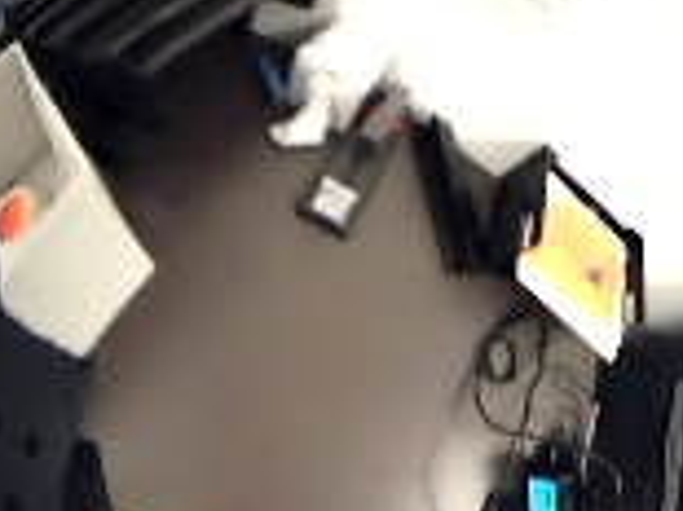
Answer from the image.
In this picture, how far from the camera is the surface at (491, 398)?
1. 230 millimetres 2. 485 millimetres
2.
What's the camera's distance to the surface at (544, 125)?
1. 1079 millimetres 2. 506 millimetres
2.
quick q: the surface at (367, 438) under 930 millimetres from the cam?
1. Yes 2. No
1.
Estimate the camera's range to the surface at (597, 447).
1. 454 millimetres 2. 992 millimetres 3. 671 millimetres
3.
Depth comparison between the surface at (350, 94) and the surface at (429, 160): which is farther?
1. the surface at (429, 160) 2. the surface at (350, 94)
1.
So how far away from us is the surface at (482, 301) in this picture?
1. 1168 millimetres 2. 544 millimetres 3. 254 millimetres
2.
